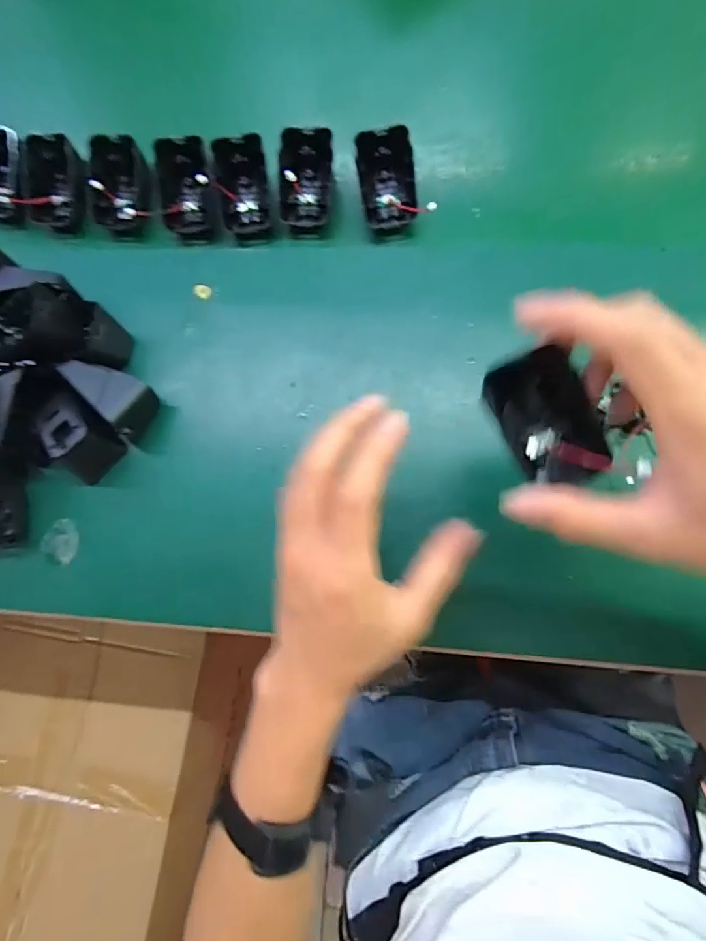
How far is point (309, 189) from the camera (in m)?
0.371
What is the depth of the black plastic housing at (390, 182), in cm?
37.6
